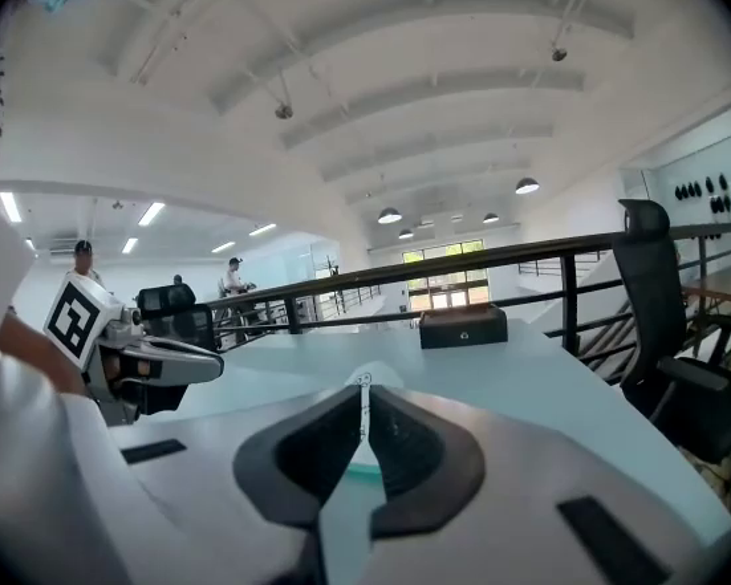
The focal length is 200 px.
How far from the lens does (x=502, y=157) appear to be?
362.9 cm

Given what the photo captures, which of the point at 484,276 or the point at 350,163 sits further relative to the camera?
the point at 484,276

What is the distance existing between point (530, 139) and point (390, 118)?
3.197 metres

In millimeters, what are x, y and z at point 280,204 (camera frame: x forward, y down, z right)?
(3440, -1651, -1607)

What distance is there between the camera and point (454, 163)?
13.186ft

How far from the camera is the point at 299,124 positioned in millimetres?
2630

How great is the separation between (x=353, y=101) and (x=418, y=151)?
1783 mm

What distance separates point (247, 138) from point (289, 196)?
1.334 metres

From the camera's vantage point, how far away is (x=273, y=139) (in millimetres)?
2825

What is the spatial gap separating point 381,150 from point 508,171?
11.149 ft

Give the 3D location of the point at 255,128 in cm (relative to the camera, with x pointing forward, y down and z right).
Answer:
(240.6, -261.6, -176.1)

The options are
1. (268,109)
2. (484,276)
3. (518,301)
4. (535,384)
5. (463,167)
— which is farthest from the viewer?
(484,276)

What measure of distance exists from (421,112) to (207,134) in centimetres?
339.6

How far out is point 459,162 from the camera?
12.972 ft

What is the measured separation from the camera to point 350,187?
4646mm

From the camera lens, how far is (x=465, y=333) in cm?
51.6

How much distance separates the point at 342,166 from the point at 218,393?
469.8 cm

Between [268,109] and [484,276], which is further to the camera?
[484,276]

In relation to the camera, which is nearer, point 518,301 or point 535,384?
point 535,384

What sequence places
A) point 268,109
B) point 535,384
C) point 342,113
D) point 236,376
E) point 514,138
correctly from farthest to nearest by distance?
point 514,138 > point 342,113 > point 268,109 > point 236,376 > point 535,384

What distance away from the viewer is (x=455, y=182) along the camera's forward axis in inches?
181.17

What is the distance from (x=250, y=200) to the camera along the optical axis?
9.324ft

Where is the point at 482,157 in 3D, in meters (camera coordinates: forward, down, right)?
(3.727, -3.122, 2.718)
